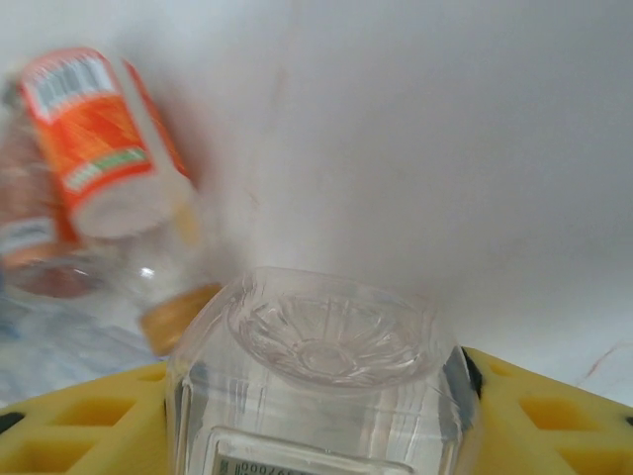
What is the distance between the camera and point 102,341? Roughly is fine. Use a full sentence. The range from the camera to point 102,341 is 9 inches.
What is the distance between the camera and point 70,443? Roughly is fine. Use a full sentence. The range from the camera to point 70,443 is 2 inches.
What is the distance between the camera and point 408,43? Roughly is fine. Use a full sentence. The range from the camera to point 408,43 is 7 inches.
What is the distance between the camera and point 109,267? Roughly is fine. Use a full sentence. The range from the camera to point 109,267 is 9 inches.
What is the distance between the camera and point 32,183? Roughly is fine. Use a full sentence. The range from the camera to point 32,183 is 8 inches.
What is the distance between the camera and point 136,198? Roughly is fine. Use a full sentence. The range from the camera to point 136,198 is 7 inches.
